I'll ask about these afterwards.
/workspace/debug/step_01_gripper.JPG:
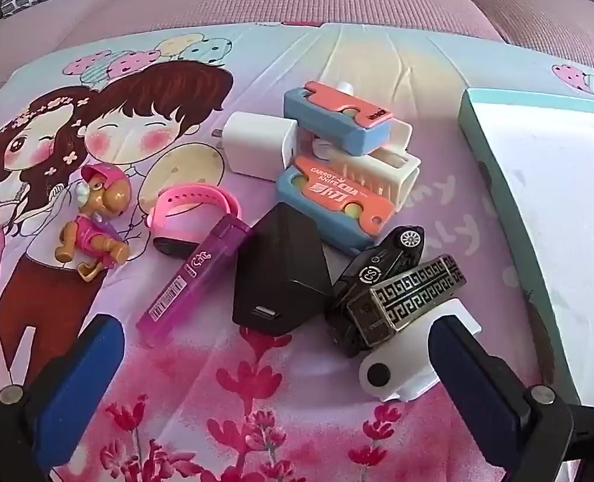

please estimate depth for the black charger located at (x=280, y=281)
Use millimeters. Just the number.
146
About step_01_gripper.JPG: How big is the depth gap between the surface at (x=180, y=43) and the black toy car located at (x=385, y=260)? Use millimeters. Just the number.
187
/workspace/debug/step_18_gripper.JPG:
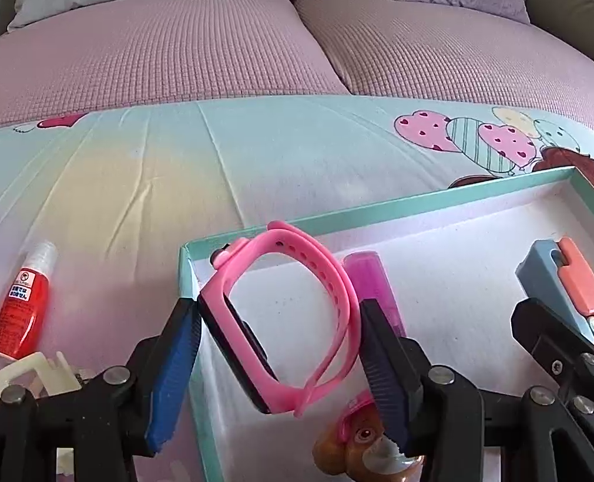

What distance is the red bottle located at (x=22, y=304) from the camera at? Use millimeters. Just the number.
145
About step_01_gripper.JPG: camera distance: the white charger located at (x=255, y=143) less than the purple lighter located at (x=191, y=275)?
Nope
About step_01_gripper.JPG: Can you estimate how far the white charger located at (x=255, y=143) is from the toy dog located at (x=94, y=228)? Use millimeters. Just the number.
112
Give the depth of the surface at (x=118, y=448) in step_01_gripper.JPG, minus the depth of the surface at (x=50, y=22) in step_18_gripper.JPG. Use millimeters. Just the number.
-322
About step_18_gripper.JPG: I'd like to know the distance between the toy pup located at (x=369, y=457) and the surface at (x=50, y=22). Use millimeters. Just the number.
763
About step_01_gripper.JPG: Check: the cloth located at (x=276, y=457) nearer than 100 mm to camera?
Nope
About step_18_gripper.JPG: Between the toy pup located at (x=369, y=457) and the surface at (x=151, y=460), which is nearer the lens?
toy pup located at (x=369, y=457)
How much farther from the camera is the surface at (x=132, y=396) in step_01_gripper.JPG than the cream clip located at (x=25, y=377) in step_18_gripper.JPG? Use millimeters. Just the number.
38
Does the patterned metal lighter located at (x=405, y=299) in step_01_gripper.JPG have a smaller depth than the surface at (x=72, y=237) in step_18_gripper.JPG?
Yep
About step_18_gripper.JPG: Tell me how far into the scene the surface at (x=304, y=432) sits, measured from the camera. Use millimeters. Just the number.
138
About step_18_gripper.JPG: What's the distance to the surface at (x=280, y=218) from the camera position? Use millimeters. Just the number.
211
